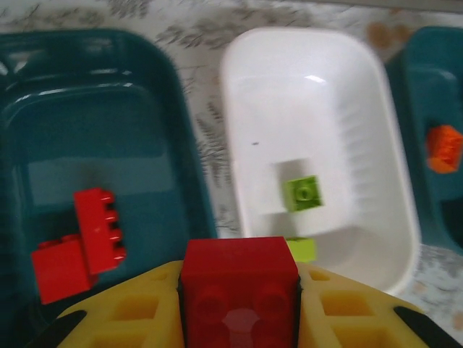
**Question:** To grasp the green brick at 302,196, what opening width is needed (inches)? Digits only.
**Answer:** 1.3

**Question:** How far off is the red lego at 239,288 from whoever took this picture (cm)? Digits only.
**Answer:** 7.4

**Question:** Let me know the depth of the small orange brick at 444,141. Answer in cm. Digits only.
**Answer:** 33.1

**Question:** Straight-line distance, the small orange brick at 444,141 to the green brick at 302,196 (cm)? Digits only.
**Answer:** 20.0

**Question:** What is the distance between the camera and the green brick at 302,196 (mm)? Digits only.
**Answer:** 276

